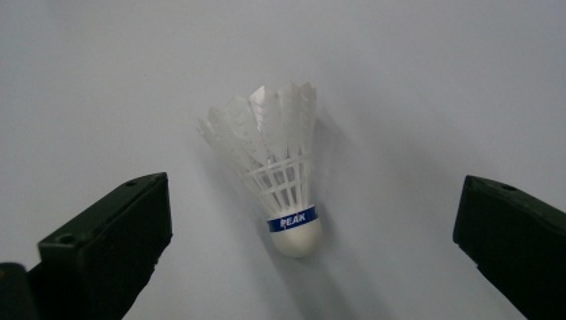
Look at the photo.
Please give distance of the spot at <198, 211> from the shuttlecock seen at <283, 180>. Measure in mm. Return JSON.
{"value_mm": 60}
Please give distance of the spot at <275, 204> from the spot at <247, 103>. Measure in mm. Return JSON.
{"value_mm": 48}
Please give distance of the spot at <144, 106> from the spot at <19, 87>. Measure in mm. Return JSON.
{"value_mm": 98}
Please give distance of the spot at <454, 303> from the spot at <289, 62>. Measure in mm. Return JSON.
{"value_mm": 167}
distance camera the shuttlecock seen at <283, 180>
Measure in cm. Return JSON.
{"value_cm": 13.4}
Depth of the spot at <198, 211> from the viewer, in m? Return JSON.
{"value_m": 0.164}
